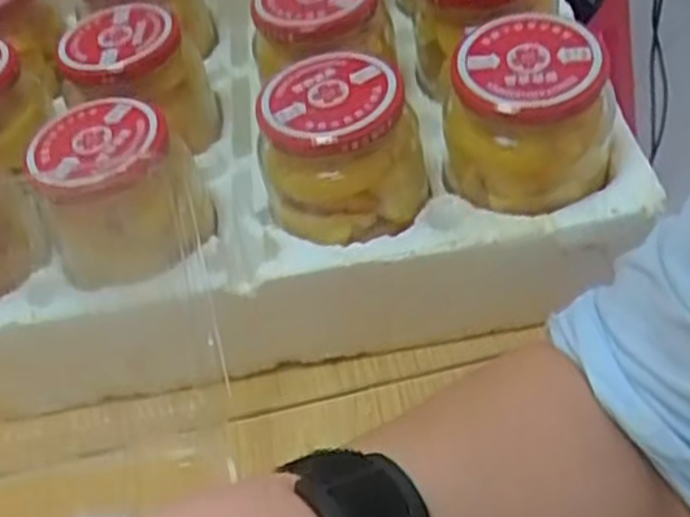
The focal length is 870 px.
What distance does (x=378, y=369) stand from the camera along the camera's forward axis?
47.7 centimetres

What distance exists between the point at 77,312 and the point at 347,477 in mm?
207

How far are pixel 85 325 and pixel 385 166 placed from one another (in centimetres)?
17.1

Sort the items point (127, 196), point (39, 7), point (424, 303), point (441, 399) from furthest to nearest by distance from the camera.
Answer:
1. point (39, 7)
2. point (424, 303)
3. point (127, 196)
4. point (441, 399)

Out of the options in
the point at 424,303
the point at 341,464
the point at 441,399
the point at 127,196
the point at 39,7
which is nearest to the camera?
the point at 341,464

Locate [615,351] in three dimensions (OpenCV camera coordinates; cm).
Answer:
(10.3, 3.5, 33.0)

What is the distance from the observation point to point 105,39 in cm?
52.6

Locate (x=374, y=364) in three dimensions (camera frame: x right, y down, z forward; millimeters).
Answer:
(16, 58, 476)

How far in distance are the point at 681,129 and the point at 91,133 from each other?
1103 mm

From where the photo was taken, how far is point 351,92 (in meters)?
0.42

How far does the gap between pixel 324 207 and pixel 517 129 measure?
0.10 metres

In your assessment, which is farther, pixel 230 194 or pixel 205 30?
pixel 205 30

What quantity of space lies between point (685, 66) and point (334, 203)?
1013 mm

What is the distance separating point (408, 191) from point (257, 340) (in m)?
0.11

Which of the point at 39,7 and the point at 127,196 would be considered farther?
the point at 39,7

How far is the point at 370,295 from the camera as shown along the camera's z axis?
0.44 metres

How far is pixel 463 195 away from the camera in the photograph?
1.456 feet

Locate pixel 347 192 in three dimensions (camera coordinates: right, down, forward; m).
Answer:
(0.001, -0.032, 0.422)

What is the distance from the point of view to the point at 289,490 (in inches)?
10.84

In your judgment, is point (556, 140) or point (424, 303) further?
point (424, 303)

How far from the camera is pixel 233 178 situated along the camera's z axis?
490 millimetres

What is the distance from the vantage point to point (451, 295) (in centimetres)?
44.8

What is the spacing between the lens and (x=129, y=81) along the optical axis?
19.39 inches
